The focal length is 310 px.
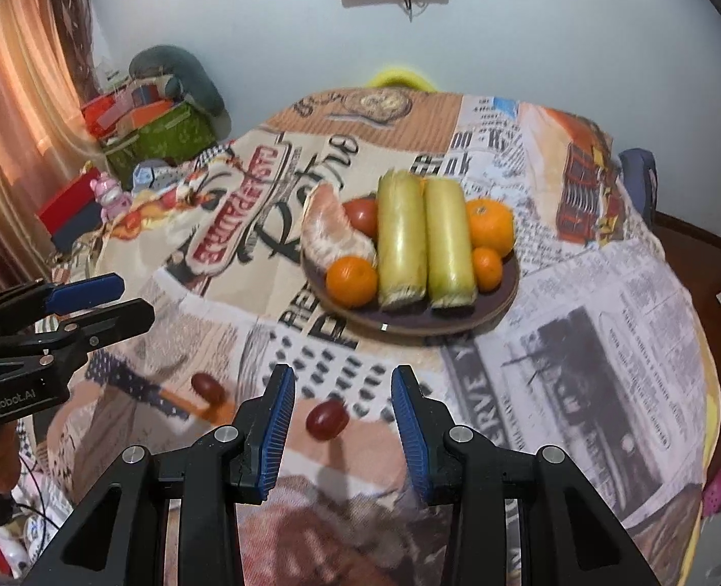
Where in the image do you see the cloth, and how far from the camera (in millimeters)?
(604,317), 214 millimeters

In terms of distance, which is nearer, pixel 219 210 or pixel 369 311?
pixel 369 311

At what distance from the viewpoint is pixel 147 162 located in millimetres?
588

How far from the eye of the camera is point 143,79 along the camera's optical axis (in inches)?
40.38

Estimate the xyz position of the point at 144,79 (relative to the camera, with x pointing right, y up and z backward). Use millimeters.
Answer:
(-1062, 1093, -1030)

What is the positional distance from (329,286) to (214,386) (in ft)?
0.365

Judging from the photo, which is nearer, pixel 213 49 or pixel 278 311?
pixel 278 311

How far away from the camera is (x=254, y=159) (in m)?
0.439

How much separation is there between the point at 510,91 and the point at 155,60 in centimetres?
160.2

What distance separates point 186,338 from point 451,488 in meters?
0.257

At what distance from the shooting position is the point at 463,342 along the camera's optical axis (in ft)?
0.722

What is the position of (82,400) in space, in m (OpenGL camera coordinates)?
(-0.274, -0.107, -0.208)

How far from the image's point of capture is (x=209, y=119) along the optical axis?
1.343 meters

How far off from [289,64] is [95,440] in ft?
4.833

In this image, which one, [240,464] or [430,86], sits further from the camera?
[430,86]

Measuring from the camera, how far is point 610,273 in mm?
241

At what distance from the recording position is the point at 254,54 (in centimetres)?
107.6

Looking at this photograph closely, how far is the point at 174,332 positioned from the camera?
0.835 ft
